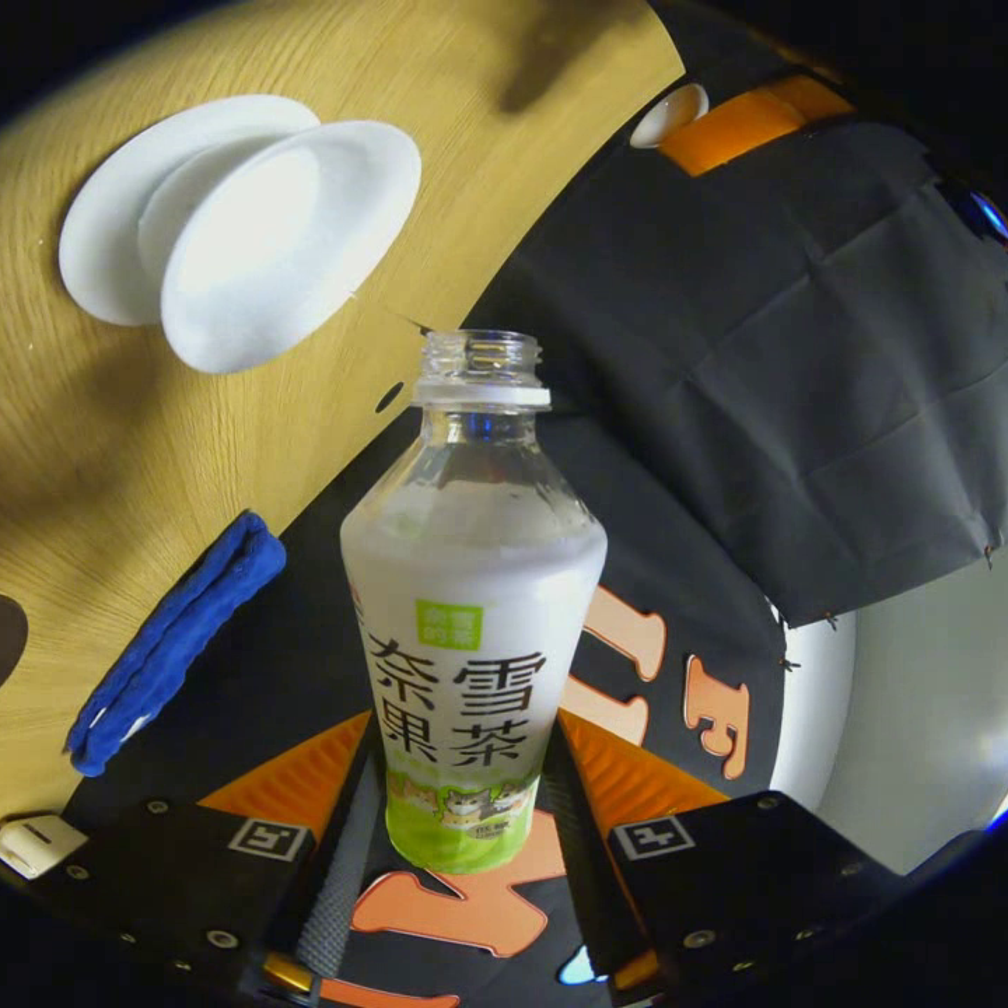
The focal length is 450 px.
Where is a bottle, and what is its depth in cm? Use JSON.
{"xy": [471, 529], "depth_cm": 7.4}
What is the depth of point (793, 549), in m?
0.890
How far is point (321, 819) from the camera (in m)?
0.067
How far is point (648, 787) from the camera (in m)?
0.075
